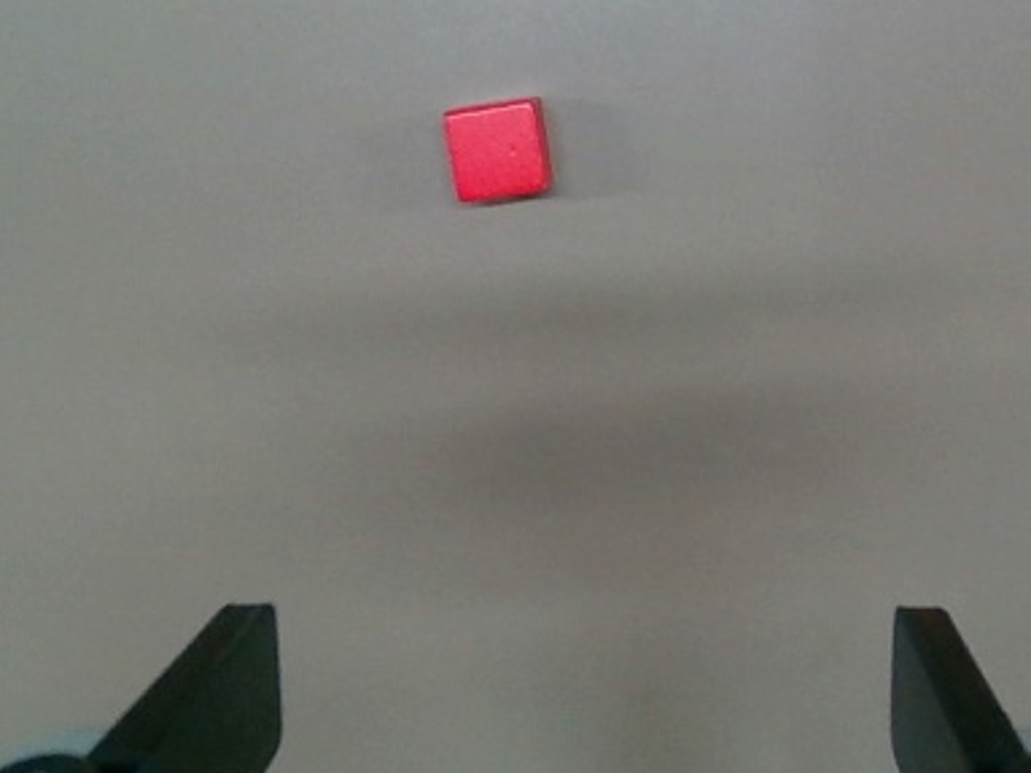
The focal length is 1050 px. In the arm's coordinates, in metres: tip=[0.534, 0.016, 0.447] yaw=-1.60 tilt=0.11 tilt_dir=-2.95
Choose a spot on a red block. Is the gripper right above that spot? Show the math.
Red block: pixel (499, 152)
Where the gripper would land: (617, 191)
Offset right in the image ≈ -0.062 m
Offset up in the image ≈ 0.030 m
Image right, in the arm's axes = (cos(yaw), sin(yaw)) = (cos(-1.60), sin(-1.60)) = (-0.029, -1.000)
Image up, in the arm's axes = (-sin(yaw), cos(yaw)) = (1.000, -0.029)
Move = offset right * image right + offset up * image up = -0.062 * (-0.029, -1.000) + 0.030 * (1.000, -0.029) = (0.032, 0.061) m
Goal = tip + move = (0.534, 0.016) + (0.032, 0.061) = (0.566, 0.077) m
Length of the move = sqrt(0.032^2 + 0.061^2) = 0.069 m
Lined up (within 0.02 m)? 0.069 >= 0.02, so no
